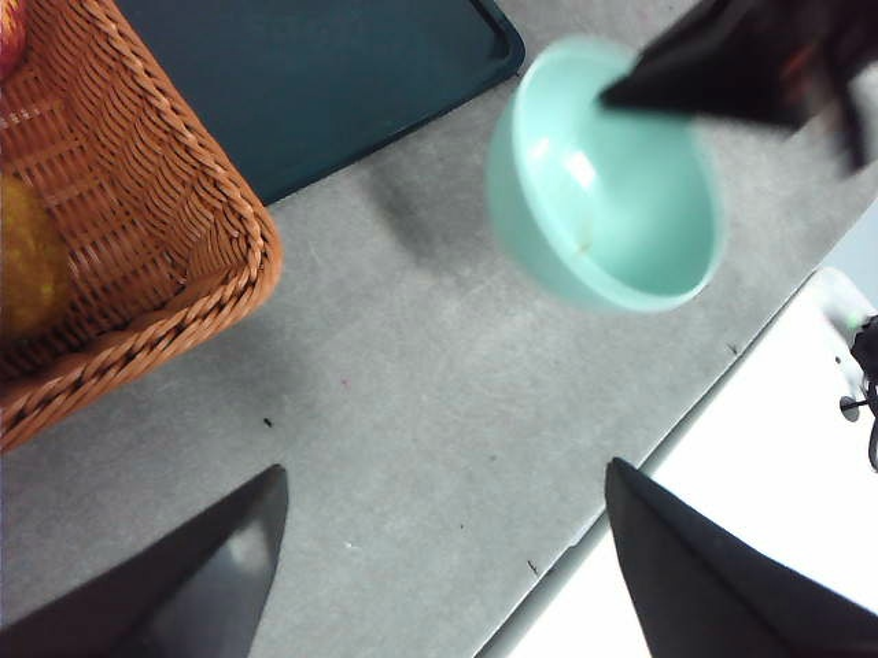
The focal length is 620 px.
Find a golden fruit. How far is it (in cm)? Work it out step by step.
Location: (21, 262)
Opposite edges: (34, 192), (34, 332)
Size in the image = 332 − 192 = 140 px
Real size ≈ 5.8 cm
Depth = focal length × real size / size in the image = 620 × 5.8 / 140 = 25.7 cm
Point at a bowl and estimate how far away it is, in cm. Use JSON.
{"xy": [611, 192], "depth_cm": 34.8}
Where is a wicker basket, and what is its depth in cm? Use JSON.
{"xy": [166, 206], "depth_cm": 29.3}
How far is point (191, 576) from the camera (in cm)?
8.4
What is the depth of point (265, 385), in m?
0.311
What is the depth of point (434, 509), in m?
0.324
